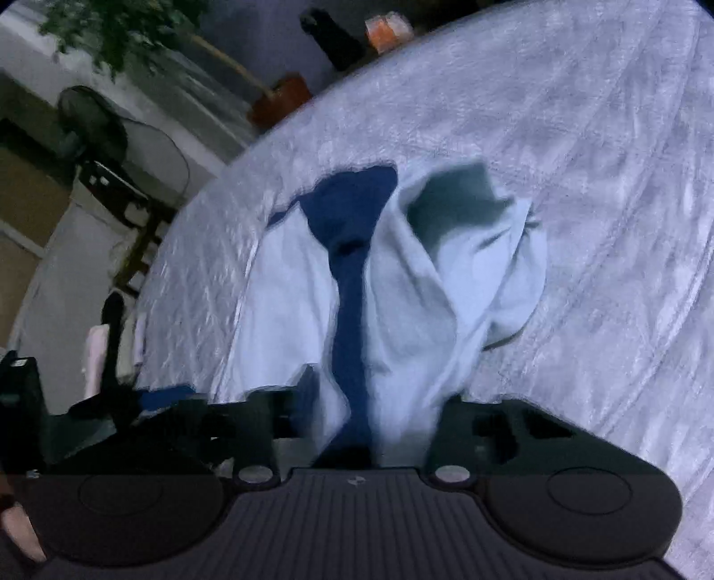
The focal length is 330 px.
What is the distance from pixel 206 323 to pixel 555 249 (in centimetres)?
32.6

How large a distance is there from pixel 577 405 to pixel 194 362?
13.09 inches

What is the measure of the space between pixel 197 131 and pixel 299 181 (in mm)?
1043

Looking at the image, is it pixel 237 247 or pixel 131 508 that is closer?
pixel 131 508

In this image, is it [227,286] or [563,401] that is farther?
[227,286]

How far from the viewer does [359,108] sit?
12.90 inches

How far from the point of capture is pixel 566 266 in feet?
0.406

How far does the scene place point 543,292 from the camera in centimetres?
12.7

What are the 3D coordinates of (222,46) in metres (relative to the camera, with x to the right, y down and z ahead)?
(-0.541, -1.015, 0.949)

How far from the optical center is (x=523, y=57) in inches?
7.71

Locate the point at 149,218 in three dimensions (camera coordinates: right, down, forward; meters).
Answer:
(-0.934, -0.364, 1.240)

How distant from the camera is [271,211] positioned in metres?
0.342

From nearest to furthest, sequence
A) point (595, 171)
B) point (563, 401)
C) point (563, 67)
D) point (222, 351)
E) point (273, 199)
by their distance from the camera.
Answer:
point (563, 401) → point (595, 171) → point (563, 67) → point (222, 351) → point (273, 199)

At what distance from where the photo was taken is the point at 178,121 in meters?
1.002

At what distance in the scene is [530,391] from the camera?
0.372 ft

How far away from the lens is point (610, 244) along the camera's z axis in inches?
4.43

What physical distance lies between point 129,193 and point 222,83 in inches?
23.35

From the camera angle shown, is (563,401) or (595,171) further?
(595,171)

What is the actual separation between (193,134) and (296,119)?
89.4 cm

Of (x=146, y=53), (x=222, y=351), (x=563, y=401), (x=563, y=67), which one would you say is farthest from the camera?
(x=146, y=53)

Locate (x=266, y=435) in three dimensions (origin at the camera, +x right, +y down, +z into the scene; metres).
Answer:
(-0.021, 0.031, 0.069)

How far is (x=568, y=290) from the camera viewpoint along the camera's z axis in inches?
4.70

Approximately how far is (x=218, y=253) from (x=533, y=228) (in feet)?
1.224
